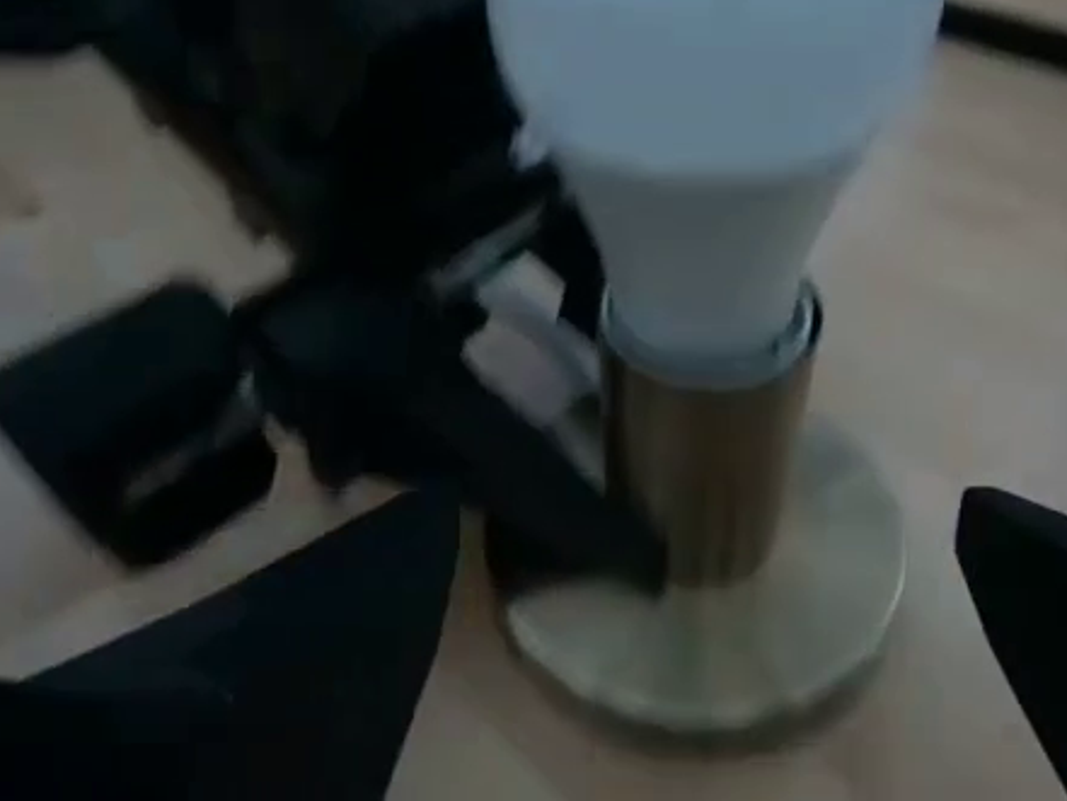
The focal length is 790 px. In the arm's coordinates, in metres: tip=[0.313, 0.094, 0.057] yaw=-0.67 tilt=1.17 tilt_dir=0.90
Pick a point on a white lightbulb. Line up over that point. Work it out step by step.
White lightbulb: at (707, 100)
Going straight down, the gripper lands at: (693, 739)
Gap right in the image ≈ -0.002 m
Gap up in the image ≈ 0.029 m
Image right, in the arm's axes = (cos(yaw), sin(yaw)) = (cos(-0.67), sin(-0.67)) = (0.784, -0.621)
Image up, in the arm's axes = (-sin(yaw), cos(yaw)) = (0.621, 0.784)
Move = gap right · image right + gap up · image up = -0.002 · (0.784, -0.621) + 0.029 · (0.621, 0.784) = (0.016, 0.024) m
Target = tip + move = (0.313, 0.094) + (0.016, 0.024) = (0.329, 0.118) m
Length of the move = √(0.016² + 0.024²) = 0.029 m
Lined up to begin with (within 0.02 m)? 0.029 ≥ 0.02, so no
